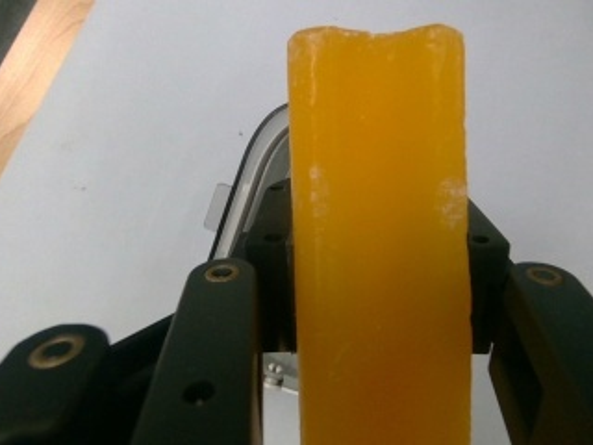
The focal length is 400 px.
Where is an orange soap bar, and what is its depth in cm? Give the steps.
Position in the image: (375, 82)
Edges: (293, 239), (465, 234)
Apparent size = √((465 - 293)² + (239 - 234)²) = 172 px
Actual size ≈ 3.4 cm
Depth = focal length · actual size / apparent size = 400 · 3.4 / 172 = 7.9 cm
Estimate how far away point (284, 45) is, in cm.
25.0
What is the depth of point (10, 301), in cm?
23.3
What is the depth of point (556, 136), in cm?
22.6
